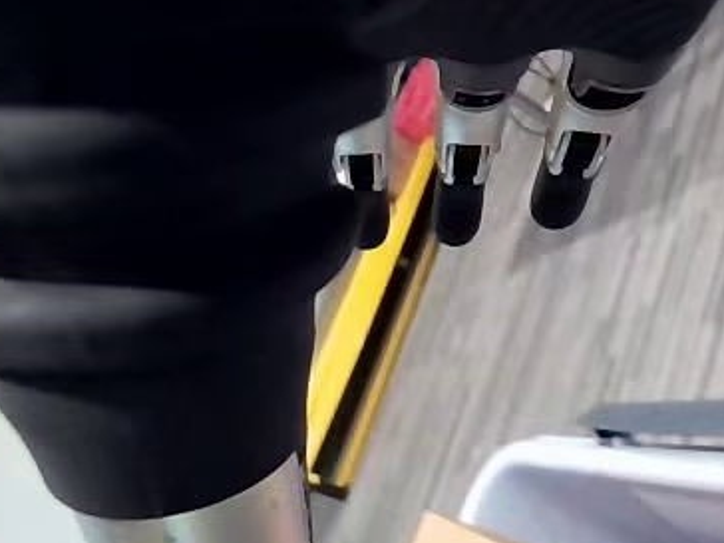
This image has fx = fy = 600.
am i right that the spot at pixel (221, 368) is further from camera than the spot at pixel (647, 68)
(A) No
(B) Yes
A
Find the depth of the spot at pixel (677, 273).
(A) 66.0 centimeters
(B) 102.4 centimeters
B
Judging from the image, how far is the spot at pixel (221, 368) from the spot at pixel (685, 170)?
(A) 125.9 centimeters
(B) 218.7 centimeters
A
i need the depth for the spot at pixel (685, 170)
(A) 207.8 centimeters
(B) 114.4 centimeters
B
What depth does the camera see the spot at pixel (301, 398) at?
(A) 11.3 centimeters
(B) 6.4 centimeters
B
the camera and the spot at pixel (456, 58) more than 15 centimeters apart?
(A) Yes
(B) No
B
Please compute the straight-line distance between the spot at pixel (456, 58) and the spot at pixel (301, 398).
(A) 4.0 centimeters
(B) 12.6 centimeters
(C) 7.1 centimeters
A
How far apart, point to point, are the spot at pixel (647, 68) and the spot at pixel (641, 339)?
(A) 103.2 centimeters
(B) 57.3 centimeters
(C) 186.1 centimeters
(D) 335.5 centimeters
A
